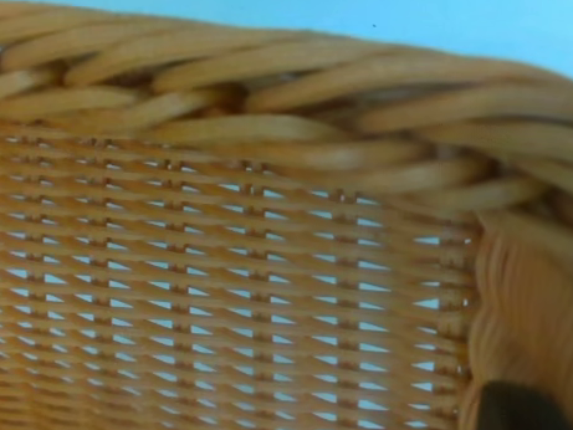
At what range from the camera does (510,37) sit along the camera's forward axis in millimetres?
386

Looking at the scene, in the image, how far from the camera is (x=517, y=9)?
387 mm

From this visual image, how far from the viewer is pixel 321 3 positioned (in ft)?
1.395

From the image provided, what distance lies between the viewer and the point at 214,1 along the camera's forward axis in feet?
1.468

